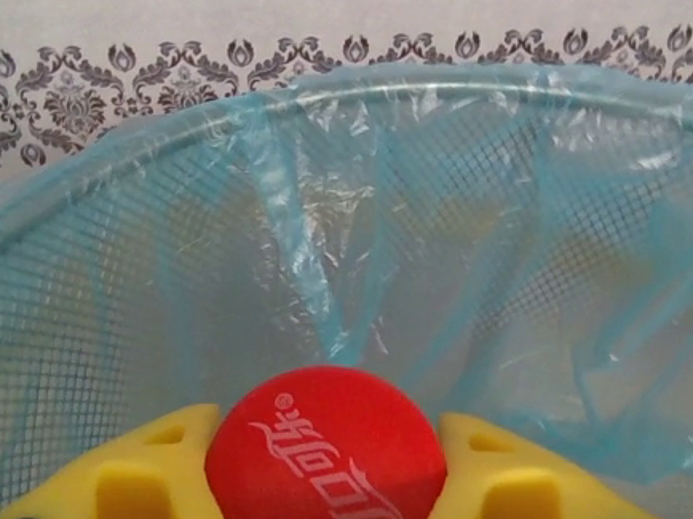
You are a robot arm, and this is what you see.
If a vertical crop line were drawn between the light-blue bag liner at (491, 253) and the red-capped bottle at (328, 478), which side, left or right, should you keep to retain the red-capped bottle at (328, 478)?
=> left
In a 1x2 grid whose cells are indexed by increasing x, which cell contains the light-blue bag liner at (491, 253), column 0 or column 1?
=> column 1
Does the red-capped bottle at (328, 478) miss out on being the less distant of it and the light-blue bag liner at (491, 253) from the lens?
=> no
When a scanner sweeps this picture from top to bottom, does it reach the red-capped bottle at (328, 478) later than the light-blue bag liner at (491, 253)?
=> yes
